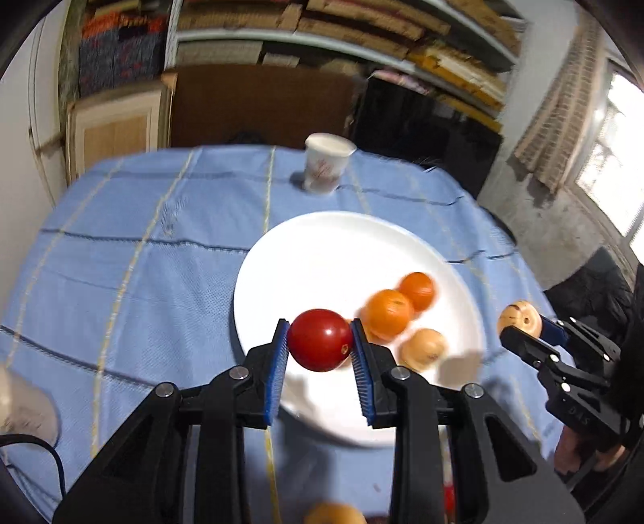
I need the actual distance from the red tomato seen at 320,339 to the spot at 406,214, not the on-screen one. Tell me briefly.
0.365 metres or so.
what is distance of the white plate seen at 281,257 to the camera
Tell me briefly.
Its depth is about 0.247 metres.
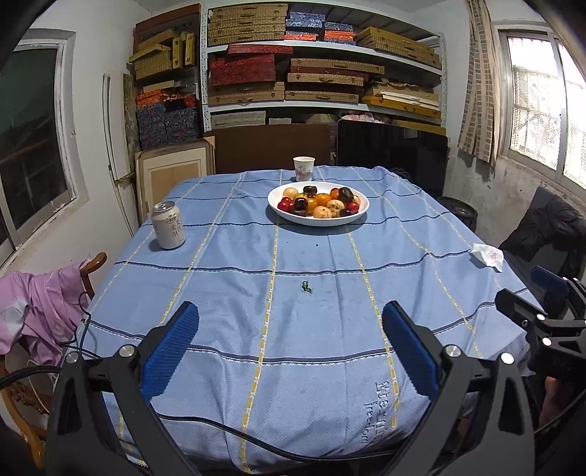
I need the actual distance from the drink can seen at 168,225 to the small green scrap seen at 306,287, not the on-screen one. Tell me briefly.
0.296 metres or so.
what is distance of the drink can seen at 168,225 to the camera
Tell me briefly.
Its depth is about 0.408 metres.
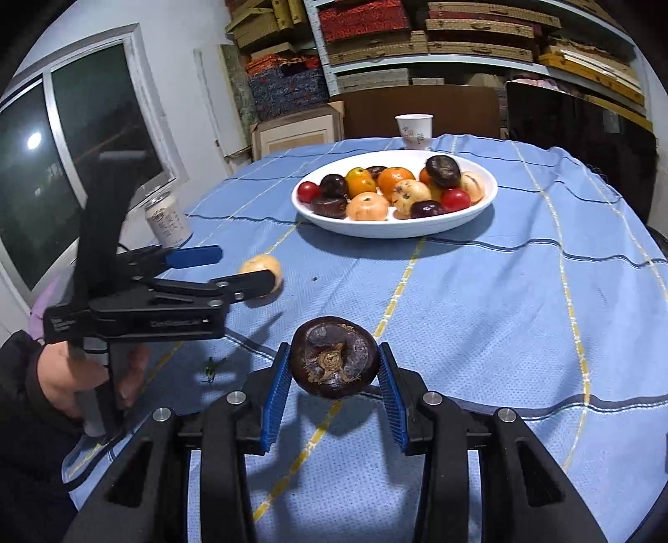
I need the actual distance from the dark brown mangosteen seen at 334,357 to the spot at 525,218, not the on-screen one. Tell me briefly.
0.273 metres or so.
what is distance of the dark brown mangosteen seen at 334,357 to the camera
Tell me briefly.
Its depth is about 0.107 metres.
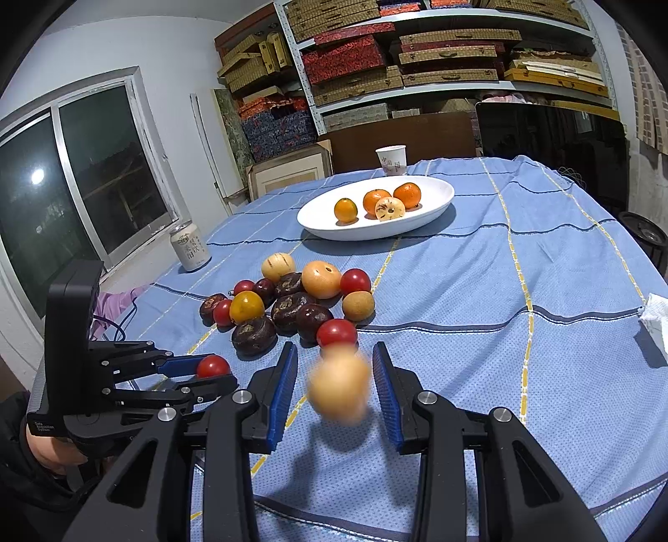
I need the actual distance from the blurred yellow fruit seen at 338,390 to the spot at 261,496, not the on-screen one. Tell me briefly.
0.094 metres or so.
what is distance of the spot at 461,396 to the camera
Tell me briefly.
Its depth is about 0.135 metres.
